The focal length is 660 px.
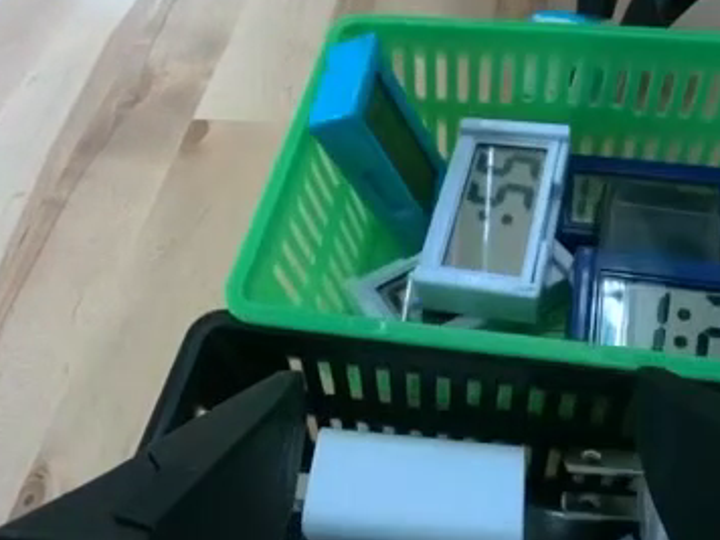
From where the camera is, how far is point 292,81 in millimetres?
282

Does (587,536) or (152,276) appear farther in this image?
(152,276)

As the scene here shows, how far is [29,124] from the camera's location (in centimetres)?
28.5

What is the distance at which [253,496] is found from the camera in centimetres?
8.3

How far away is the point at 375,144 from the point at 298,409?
9.4cm

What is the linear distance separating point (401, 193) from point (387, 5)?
15.5 centimetres

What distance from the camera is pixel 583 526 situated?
157 millimetres

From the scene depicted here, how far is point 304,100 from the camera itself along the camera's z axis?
0.601 feet

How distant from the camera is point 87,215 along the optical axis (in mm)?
250

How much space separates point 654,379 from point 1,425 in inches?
7.40

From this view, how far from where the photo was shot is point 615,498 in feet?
0.51

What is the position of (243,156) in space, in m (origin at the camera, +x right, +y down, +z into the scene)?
(-0.044, -0.044, 0.258)

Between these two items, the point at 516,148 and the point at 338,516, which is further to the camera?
the point at 516,148

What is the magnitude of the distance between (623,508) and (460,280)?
0.07 m

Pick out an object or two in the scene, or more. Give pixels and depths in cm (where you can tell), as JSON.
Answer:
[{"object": "green basket", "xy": [365, 314]}, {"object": "teal block", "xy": [365, 112], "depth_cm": 17.2}]

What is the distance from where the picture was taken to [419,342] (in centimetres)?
13.5

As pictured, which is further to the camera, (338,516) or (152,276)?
(152,276)

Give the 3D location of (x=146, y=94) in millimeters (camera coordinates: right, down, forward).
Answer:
(-90, -75, 288)
